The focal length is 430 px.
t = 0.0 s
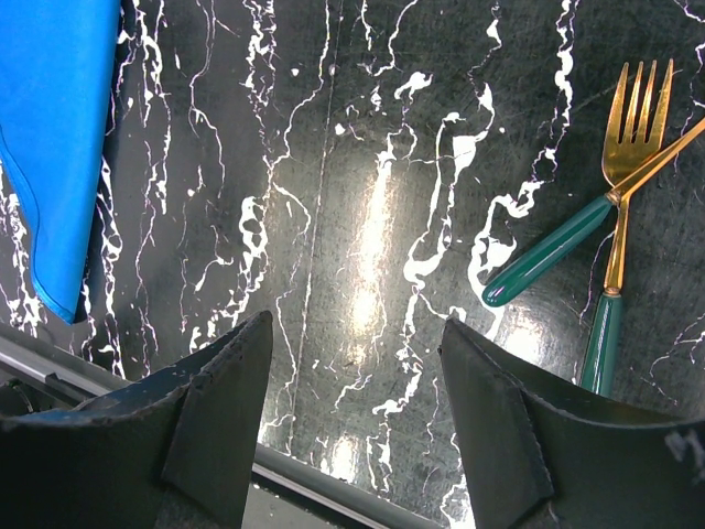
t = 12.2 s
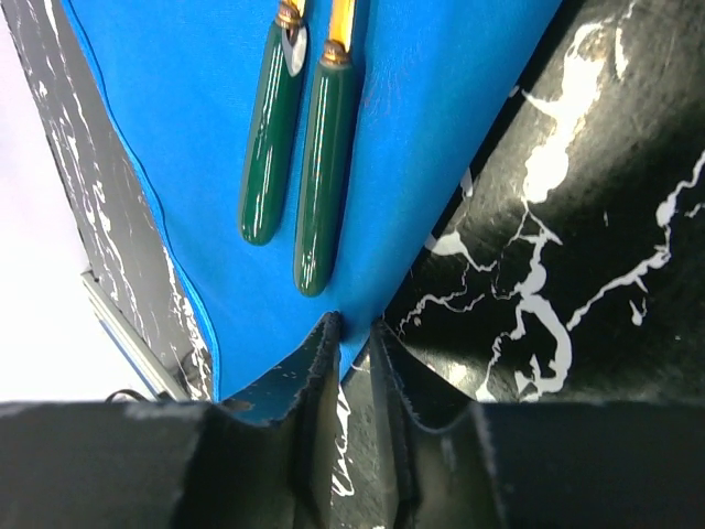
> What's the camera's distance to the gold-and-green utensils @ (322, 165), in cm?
12.1 cm
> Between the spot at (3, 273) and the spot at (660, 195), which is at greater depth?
the spot at (3, 273)
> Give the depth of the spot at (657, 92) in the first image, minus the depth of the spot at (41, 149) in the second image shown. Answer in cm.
-23.3 cm
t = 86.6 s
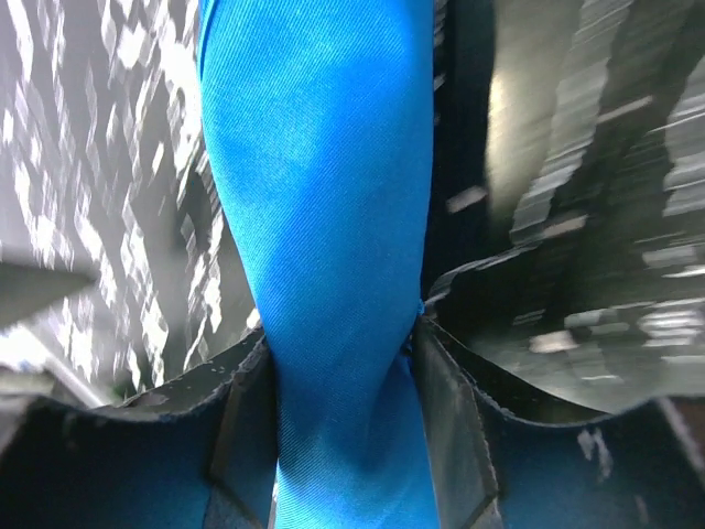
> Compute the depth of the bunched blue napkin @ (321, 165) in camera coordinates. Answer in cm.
9.9 cm
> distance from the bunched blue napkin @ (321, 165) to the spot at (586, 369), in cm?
9.3 cm
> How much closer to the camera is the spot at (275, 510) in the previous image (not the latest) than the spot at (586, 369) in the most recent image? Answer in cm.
6.6 cm
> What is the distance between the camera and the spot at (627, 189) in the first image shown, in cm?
21.2 cm
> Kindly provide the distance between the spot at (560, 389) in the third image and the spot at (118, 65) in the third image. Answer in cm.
22.4 cm
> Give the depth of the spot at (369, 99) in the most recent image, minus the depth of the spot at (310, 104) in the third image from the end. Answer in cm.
-18.2 cm
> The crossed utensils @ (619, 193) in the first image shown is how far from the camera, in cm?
21.3 cm
